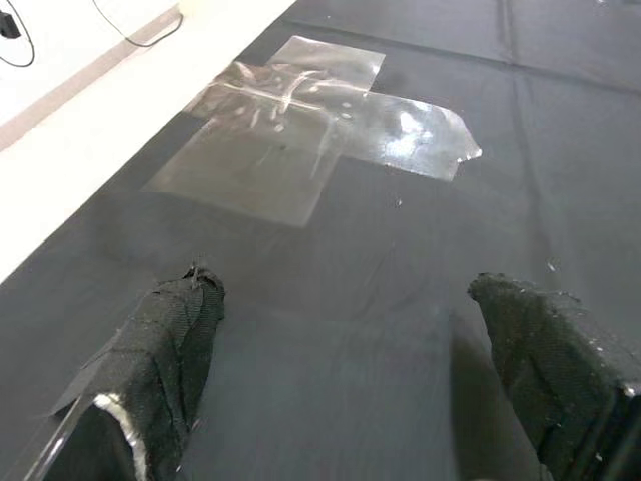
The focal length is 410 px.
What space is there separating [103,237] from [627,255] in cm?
19.4

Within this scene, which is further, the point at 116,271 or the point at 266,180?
the point at 266,180

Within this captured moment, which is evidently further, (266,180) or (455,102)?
(455,102)

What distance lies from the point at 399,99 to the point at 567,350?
18.2 centimetres

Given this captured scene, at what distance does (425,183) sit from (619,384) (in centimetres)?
12.4

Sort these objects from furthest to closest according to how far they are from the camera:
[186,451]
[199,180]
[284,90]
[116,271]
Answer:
[284,90]
[199,180]
[116,271]
[186,451]

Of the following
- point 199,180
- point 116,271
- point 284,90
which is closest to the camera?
point 116,271

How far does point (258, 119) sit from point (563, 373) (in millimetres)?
173

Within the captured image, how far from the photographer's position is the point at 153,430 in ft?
0.210

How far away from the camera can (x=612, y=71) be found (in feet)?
0.858

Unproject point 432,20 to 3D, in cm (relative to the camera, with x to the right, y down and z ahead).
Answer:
(8.4, -17.1, 30.4)

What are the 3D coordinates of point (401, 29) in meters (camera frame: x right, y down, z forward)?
(0.057, -0.155, 0.289)

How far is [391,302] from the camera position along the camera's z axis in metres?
0.130

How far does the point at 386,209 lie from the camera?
0.161 metres

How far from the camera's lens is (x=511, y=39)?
0.288 metres

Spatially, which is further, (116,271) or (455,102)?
(455,102)

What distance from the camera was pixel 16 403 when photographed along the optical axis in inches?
4.01

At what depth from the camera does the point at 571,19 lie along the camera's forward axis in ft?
1.059

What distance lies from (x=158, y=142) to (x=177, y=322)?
0.135 meters

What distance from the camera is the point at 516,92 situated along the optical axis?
235mm

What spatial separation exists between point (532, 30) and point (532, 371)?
0.315m

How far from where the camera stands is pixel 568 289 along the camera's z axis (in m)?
0.141

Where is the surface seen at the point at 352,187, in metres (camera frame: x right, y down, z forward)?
(0.012, -0.023, 0.169)
